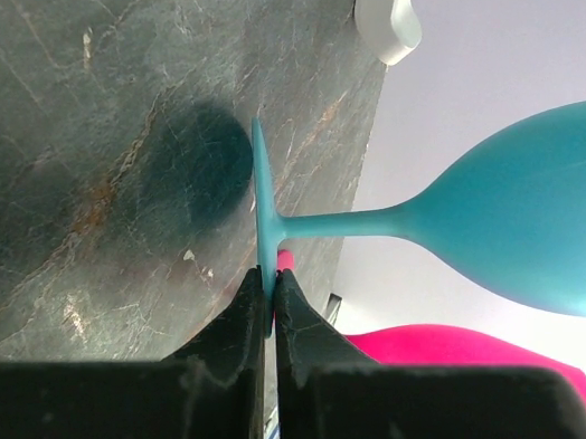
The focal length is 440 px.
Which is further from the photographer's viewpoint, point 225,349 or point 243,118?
point 243,118

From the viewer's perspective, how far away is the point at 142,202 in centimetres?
12.2

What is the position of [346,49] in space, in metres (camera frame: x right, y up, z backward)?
(0.027, 0.088, -0.229)

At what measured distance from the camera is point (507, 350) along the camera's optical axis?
229 millimetres

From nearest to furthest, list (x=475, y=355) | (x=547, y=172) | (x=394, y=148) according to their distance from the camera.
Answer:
(x=547, y=172) → (x=475, y=355) → (x=394, y=148)

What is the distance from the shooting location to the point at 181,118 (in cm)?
12.4

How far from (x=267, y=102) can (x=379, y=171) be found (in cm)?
26.2

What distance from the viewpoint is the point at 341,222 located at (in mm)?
155

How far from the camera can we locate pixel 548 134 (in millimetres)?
142

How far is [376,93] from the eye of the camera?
0.322 m

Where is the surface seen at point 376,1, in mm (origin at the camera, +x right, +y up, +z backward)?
(39, 102, -209)

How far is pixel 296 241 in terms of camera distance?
0.935 feet

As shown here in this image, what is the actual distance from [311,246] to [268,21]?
0.644 ft

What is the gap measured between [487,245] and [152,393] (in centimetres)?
13.4

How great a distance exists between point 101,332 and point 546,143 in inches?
5.86

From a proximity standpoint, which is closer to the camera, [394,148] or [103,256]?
[103,256]

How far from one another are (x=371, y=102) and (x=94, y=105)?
25.6cm

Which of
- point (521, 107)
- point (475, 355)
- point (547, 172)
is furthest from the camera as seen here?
point (521, 107)

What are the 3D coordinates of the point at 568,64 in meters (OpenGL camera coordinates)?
(0.185, 0.104, -0.301)

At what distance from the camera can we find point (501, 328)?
0.459 metres

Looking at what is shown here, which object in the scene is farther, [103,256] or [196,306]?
[196,306]

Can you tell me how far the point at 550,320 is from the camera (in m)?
0.424

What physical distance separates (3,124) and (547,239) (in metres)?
0.145
